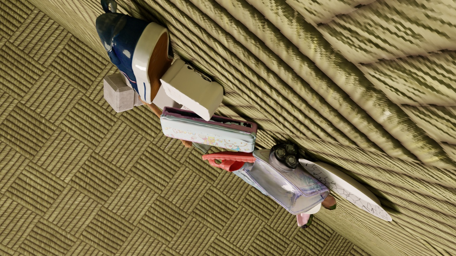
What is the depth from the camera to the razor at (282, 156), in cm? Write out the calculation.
Edges: (268, 158), (298, 158)
True size parallel to the image plane ≈ 6.0 cm
Apparent size = 298 − 268 = 30 px
Focal length ≈ 330 px
Distance = focal length × true size ÷ apparent size = 330 × 6.0 ÷ 30 = 66.0 cm
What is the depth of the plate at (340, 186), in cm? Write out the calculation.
Edges: (299, 160), (392, 219)
True size parallel to the image plane ≈ 20.4 cm
Apparent size = √((392 − 299)² + (219 − 160)²) = 110 px
Distance = focal length × true size ÷ apparent size = 330 × 20.4 ÷ 110 = 61.2 cm
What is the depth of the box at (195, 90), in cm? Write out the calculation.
Edges: (165, 72), (218, 106)
True size parallel to the image plane ≈ 11.9 cm
Apparent size = √((218 − 165)² + (106 − 72)²) = 63 px
Distance = focal length × true size ÷ apparent size = 330 × 11.9 ÷ 63 = 62.3 cm
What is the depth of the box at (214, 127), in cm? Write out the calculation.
Edges: (159, 119), (255, 138)
True size parallel to the image plane ≈ 21.4 cm
Apparent size = √((255 − 159)² + (138 − 119)²) = 98 px
Distance = focal length × true size ÷ apparent size = 330 × 21.4 ÷ 98 = 72.1 cm
